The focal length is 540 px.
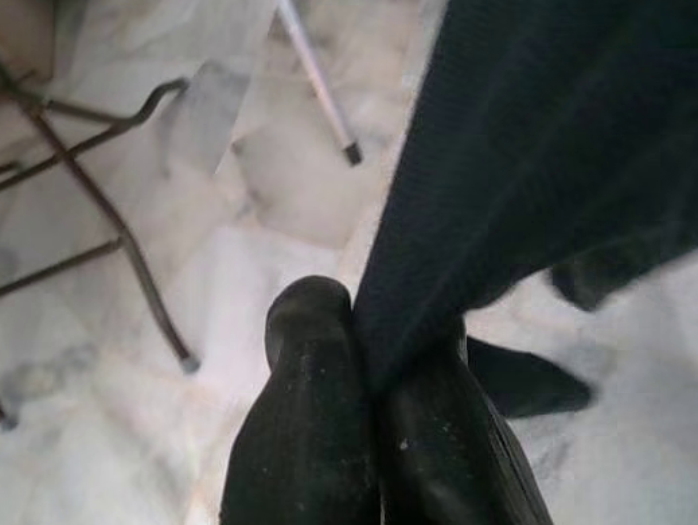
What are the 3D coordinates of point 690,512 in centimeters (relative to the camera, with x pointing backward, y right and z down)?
(-57.8, 35.9, 26.3)

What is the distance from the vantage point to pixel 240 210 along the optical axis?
3.008 ft

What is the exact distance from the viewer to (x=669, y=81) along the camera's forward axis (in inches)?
4.20

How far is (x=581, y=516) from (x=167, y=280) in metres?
0.693

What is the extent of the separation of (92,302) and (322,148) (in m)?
0.491

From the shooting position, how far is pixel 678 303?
25.99 inches

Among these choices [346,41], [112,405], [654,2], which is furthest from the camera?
[346,41]

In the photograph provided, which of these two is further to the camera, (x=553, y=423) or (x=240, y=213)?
(x=240, y=213)

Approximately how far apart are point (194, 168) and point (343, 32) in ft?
1.191

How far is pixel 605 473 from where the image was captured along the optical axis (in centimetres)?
61.2

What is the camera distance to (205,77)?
1.066 m

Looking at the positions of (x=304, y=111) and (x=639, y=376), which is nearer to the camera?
(x=639, y=376)

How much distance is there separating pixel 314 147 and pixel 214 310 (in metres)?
0.317

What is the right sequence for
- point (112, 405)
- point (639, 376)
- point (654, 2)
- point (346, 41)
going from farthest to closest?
point (346, 41)
point (112, 405)
point (639, 376)
point (654, 2)

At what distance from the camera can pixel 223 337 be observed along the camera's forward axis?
839 mm

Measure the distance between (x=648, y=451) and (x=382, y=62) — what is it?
27.36 inches

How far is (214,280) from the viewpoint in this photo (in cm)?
88.1

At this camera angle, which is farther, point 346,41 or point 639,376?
point 346,41

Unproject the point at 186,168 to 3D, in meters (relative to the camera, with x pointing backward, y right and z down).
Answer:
(-0.990, -0.298, -0.171)

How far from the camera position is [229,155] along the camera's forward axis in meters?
0.968

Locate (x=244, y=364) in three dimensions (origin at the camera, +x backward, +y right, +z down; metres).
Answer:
(-0.814, -0.159, 0.155)

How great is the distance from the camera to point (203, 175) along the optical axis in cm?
96.9
